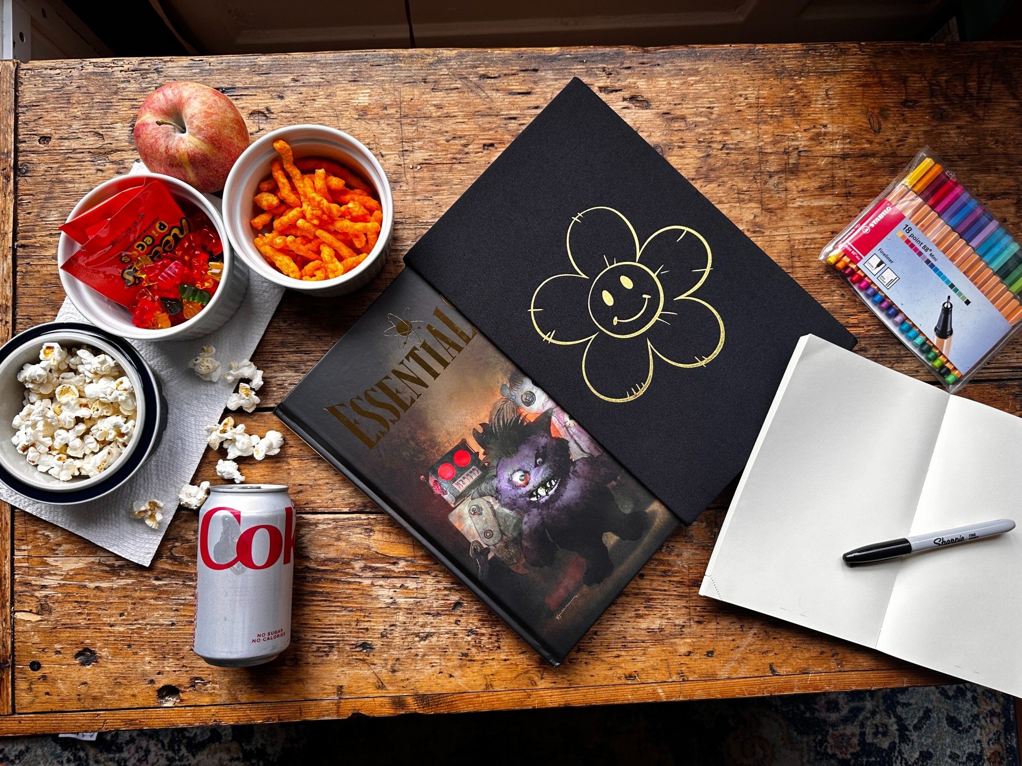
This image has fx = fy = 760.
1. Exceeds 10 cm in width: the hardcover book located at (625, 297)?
Yes
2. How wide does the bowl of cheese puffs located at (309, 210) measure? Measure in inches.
4.6
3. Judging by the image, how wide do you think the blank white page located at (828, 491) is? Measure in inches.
5.1
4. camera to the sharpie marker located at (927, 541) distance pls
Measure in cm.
56.4
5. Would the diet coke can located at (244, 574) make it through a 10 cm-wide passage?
Yes
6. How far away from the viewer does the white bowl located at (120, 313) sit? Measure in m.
0.533
